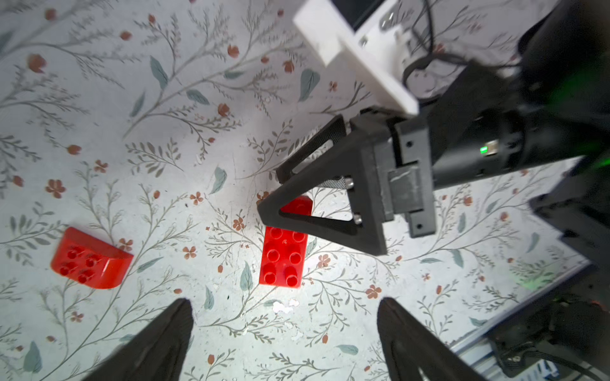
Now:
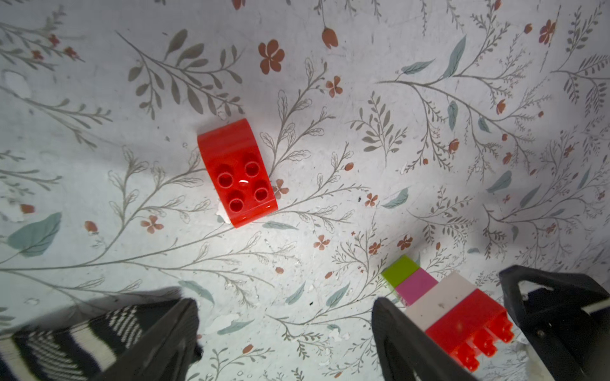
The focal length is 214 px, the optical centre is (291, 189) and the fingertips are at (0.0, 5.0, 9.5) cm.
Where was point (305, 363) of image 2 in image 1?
[276, 345]
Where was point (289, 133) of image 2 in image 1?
[101, 211]
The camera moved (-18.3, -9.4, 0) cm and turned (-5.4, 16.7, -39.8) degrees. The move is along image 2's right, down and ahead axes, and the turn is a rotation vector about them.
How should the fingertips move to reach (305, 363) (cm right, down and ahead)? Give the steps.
Same point in image 1: (276, 345)
Lens distortion: small
Corrected for the turn = (276, 345) rotated by (5.4, -16.7, 39.8) degrees = (117, 266)
Disparity in x = 117 - 305 = -188 px
Pixels from centre = 117 - 291 = -174 px
Depth = (focal length · move right - pixels from centre · move ahead) / disparity = (214 · (-18.3) - (-174) · 0) / (-188) = (-3916.2 - 0) / (-188) = -3916.2 / (-188) = 20.8 cm
Right of the camera ≈ 1.5 cm
Down from the camera ≈ 15.8 cm
From the fingertips = (right, down, depth) - fingertips = (1.5, 15.8, 20.8) - (0.0, 5.0, 9.5) = (1.5, 10.8, 11.3) cm
Between the fingers? no
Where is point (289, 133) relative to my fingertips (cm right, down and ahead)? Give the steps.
Same point in image 1: (101, 211)
Lens distortion: small
Corrected for the turn = (101, 211) rotated by (5.4, -16.7, 39.8) degrees = (-2, -12)
Disparity in x = -2 - 289 = -291 px
Pixels from centre = -2 - 291 = -293 px
Depth = (focal length · move right - pixels from centre · move ahead) / disparity = (214 · (-18.3) - (-293) · 0) / (-291) = (-3916.2 - 0) / (-291) = -3916.2 / (-291) = 13.5 cm
Right of the camera ≈ -0.1 cm
Down from the camera ≈ -3.3 cm
From the fingertips = (right, down, depth) - fingertips = (-0.1, -3.3, 13.5) - (0.0, 5.0, 9.5) = (-0.1, -8.3, 4.0) cm
Between the fingers? no
